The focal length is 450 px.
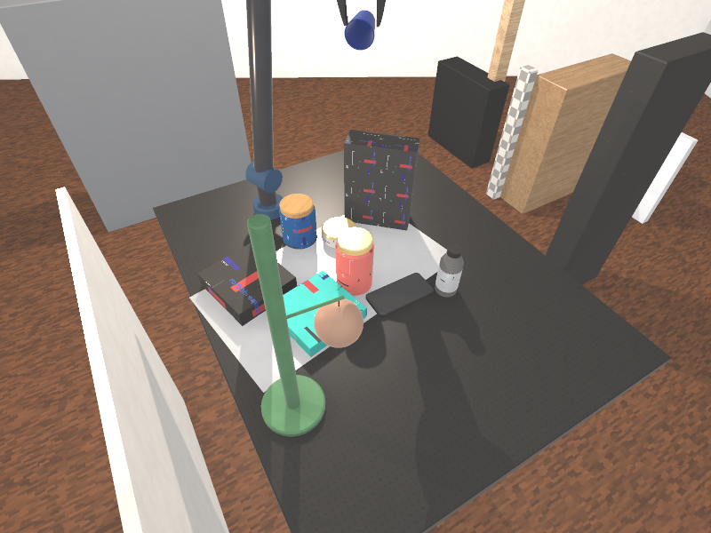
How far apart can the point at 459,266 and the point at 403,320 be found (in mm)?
160

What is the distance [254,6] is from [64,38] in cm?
148.8

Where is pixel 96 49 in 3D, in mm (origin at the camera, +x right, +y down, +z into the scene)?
(-1109, -930, 1916)

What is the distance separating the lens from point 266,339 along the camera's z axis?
89.0 cm

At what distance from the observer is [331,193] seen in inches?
48.26

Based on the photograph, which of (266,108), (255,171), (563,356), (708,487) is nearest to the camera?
(563,356)

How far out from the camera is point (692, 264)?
7.726ft

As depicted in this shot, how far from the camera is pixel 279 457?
732mm

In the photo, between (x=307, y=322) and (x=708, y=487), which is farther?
(x=708, y=487)

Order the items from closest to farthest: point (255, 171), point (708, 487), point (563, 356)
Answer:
point (563, 356)
point (255, 171)
point (708, 487)

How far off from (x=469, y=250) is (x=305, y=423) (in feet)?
1.856

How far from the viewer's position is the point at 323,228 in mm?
1070

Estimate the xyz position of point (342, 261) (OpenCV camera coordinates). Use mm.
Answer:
(-26, -10, 900)

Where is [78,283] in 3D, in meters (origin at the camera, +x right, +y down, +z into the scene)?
(-0.515, 0.032, 0.833)

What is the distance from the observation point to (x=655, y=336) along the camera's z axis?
6.669 ft

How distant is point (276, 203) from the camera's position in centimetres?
113.5

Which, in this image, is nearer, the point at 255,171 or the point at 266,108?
the point at 266,108

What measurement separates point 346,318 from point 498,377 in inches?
14.98

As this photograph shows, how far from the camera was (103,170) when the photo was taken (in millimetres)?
2250

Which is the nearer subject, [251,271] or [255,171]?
[251,271]

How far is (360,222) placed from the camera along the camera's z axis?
1134 mm

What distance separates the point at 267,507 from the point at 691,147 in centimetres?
253.1

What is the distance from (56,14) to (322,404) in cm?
195.1
